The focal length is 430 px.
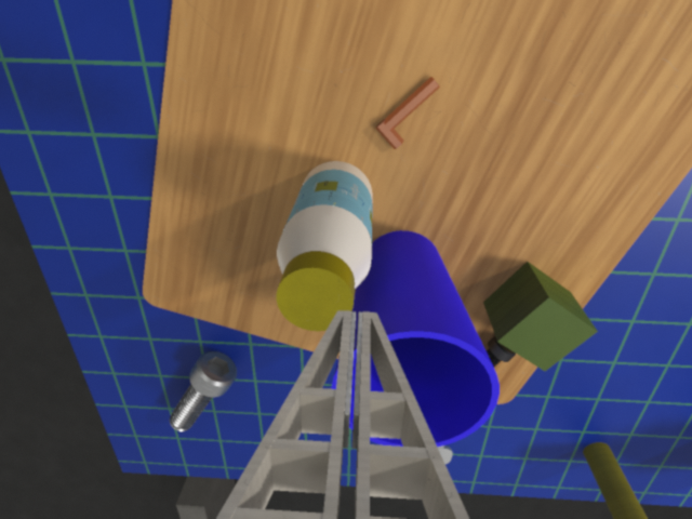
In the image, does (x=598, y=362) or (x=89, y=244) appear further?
(x=598, y=362)

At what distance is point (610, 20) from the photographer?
205 mm

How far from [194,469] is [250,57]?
0.371 m

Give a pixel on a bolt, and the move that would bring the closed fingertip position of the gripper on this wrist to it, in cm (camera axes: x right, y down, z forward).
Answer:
(205, 385), offset (-10.3, 7.1, 19.1)

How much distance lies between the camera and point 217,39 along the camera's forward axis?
0.221m

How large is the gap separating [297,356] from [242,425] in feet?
0.323

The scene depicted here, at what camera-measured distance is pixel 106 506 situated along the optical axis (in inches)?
66.03

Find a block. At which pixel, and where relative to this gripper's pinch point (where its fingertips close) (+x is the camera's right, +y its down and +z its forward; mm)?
[537,317], offset (108, 15, 129)

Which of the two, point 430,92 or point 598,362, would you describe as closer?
point 430,92

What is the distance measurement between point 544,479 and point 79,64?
1.545 feet

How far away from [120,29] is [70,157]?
84mm

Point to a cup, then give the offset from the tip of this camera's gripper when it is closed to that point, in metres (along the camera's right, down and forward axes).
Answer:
(431,311), offset (0.034, 0.004, 0.065)

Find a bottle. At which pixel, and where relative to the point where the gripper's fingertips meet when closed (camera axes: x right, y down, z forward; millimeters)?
(325, 245), offset (-11, -24, 56)

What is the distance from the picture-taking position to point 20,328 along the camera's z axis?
4.041 feet

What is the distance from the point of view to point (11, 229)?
42.05 inches

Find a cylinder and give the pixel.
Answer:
(612,482)

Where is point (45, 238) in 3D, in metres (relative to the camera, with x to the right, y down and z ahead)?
(-0.201, -0.014, 0.290)

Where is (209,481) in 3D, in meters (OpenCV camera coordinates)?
(-0.412, 0.671, 1.303)

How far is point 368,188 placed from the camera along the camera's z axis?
24.2 centimetres

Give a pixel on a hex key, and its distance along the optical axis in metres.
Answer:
(404, 111), 0.226 metres

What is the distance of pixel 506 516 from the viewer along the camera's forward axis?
155.6 cm

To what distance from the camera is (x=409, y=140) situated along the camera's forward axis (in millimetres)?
240
